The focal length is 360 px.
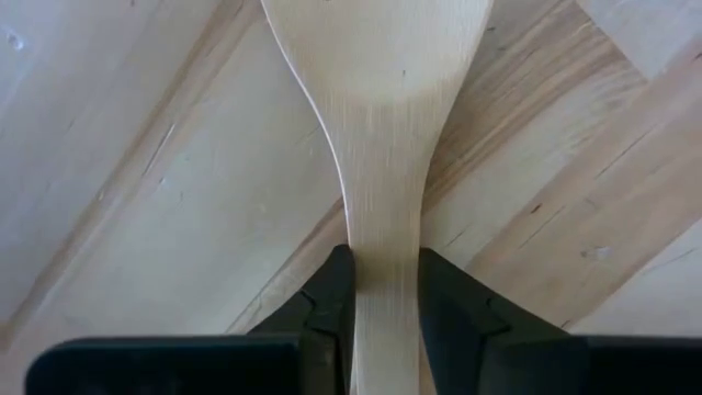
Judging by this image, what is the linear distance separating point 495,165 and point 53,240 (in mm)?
107

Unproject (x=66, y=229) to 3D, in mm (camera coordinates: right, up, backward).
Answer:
(-69, -7, -85)

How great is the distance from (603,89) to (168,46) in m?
0.09

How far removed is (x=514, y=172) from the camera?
7.7cm

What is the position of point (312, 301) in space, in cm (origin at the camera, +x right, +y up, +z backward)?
(-0.8, -2.0, -7.1)

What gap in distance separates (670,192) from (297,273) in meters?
0.08

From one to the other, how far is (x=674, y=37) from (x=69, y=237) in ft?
0.45

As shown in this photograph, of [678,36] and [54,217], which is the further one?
[54,217]

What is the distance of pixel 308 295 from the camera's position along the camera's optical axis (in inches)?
2.89

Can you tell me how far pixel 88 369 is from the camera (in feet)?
0.12

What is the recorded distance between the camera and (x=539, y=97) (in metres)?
0.07

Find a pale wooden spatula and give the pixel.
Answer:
(384, 110)

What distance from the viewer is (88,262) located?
84 mm

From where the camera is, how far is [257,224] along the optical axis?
8.4 centimetres

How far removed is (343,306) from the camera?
0.233ft

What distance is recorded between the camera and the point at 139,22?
72mm
